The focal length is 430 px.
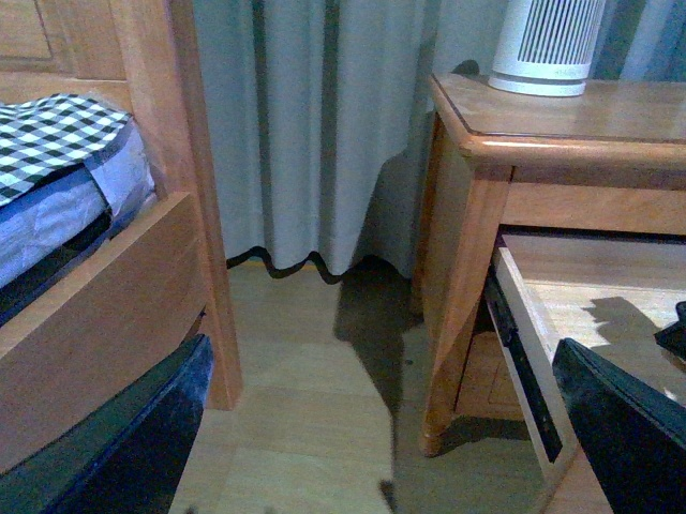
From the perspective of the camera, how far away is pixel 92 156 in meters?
0.365

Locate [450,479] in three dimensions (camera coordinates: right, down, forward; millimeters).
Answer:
(153, 306, 602)

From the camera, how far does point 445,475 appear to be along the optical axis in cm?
60.7

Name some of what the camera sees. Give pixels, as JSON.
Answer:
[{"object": "nightstand", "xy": [557, 117]}]

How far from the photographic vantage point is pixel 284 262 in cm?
104.5

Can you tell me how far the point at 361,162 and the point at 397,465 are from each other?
57.2cm

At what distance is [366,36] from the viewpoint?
749 millimetres

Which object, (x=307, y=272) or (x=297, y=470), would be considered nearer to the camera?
(x=297, y=470)

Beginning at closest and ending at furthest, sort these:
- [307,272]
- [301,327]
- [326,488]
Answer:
[326,488]
[301,327]
[307,272]

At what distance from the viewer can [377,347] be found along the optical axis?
84.5cm

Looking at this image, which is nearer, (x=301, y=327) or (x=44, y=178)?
(x=44, y=178)

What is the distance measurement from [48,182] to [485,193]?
372 millimetres

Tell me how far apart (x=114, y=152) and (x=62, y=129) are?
0.152 feet

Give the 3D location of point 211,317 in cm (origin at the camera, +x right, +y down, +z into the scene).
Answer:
(-18.0, 7.5, 58.8)

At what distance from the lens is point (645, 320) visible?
13.92 inches

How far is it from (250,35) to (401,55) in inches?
11.38

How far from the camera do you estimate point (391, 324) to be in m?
0.918

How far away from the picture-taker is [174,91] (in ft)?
1.414
